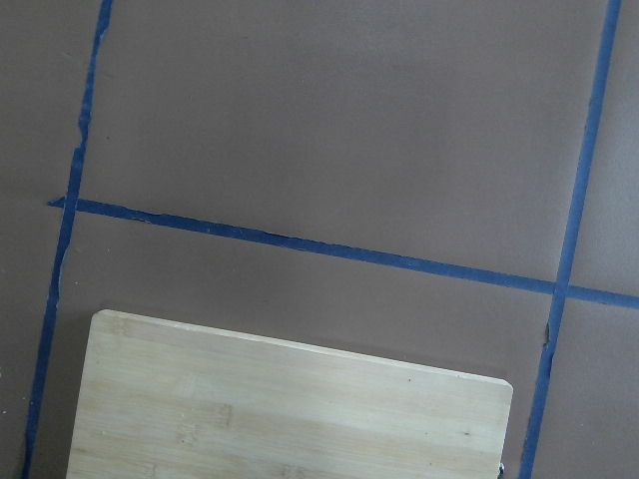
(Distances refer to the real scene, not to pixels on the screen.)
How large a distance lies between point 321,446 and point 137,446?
14.5 centimetres

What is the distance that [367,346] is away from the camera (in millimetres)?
375

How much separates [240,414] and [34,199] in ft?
0.79

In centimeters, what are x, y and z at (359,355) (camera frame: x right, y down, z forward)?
(3.1, 9.4, 36.9)

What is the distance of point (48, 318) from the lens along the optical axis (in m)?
0.38

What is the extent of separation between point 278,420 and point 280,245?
13.7cm

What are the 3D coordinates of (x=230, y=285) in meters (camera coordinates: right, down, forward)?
(-0.074, 0.039, 0.375)

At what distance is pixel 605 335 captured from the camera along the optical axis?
0.38 meters

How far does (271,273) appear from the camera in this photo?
0.38 metres

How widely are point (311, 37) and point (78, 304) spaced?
288mm

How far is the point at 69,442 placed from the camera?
0.38 m

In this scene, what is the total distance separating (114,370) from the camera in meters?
0.36

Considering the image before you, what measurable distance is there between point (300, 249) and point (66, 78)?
0.24m

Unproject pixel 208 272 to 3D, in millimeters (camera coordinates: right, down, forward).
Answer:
(-91, 28, 375)

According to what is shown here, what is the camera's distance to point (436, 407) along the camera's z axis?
361 mm

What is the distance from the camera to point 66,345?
0.38 meters

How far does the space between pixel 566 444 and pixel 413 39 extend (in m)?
0.35

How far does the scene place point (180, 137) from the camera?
0.38 meters
